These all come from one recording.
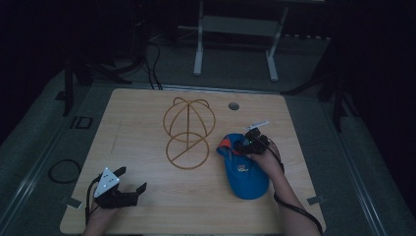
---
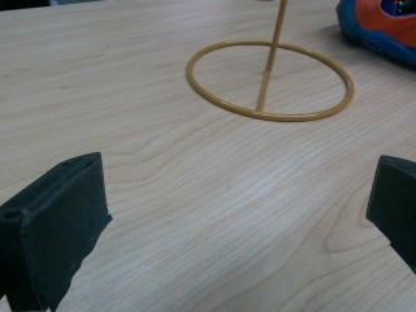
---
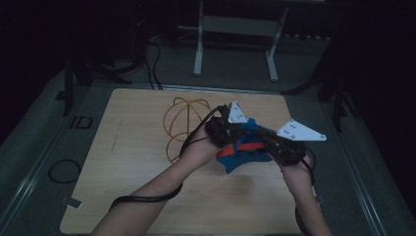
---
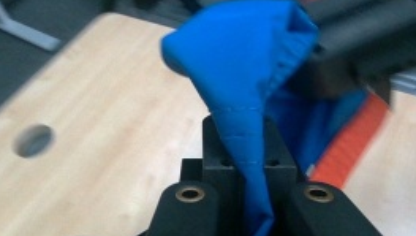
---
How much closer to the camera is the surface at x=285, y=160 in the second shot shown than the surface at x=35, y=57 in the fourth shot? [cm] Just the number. 129.8
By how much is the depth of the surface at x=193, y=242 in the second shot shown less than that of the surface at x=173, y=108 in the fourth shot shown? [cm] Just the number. 28.9
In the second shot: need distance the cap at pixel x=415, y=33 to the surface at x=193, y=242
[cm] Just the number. 30.7
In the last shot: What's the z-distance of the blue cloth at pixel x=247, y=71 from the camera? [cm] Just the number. 7.9
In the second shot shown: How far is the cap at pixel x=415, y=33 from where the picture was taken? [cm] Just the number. 28.1
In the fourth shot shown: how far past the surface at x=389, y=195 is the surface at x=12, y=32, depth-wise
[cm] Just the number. 124.0
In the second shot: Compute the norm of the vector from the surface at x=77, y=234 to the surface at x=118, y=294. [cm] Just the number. 6.1
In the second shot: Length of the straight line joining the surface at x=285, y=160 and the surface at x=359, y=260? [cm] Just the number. 7.4
